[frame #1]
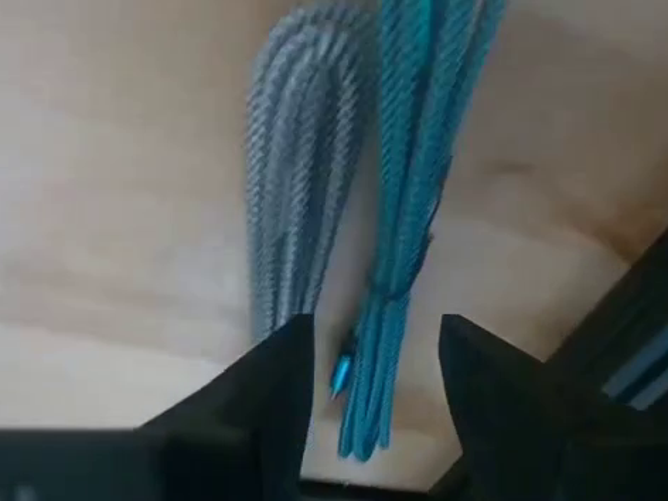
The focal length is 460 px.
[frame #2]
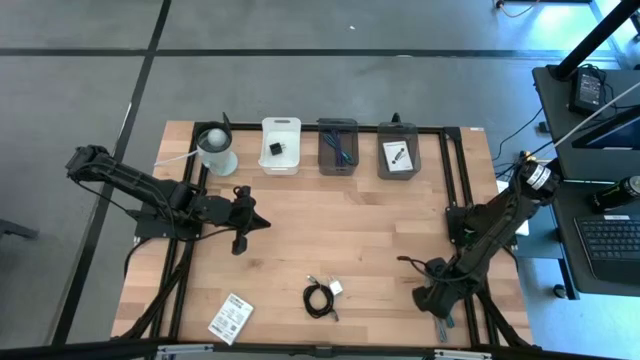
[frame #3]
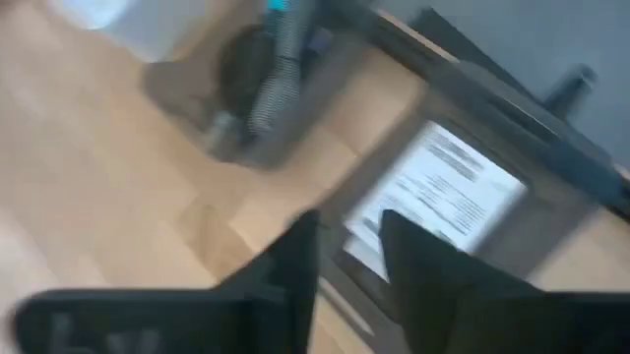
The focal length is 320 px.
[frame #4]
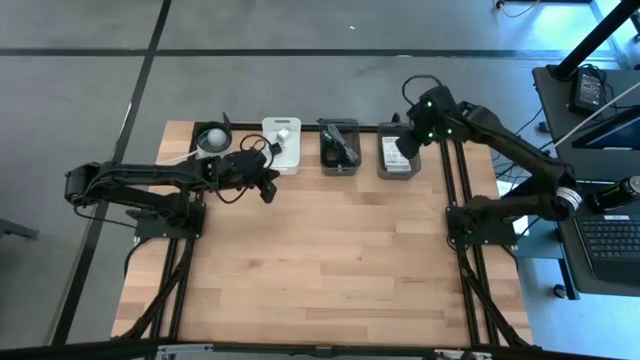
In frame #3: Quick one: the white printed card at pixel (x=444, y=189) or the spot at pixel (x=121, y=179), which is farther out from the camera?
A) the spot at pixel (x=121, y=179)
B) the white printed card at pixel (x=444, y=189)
A) the spot at pixel (x=121, y=179)
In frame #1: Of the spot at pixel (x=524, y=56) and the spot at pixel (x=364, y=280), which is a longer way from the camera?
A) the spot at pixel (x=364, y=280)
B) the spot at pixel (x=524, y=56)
A) the spot at pixel (x=364, y=280)
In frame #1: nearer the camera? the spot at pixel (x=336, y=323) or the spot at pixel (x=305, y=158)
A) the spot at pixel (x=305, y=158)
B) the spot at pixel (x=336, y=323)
A) the spot at pixel (x=305, y=158)
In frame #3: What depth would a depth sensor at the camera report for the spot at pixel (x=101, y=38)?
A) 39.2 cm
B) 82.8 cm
A) 39.2 cm
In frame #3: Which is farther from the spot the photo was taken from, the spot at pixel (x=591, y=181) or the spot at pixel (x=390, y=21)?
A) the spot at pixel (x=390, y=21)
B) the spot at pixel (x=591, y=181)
A) the spot at pixel (x=390, y=21)
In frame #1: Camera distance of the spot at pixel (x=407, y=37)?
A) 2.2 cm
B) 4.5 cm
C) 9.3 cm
C) 9.3 cm
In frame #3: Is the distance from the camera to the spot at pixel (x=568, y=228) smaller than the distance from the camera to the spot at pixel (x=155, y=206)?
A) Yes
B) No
A) Yes
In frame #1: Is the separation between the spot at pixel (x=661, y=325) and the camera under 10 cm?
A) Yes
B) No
B) No
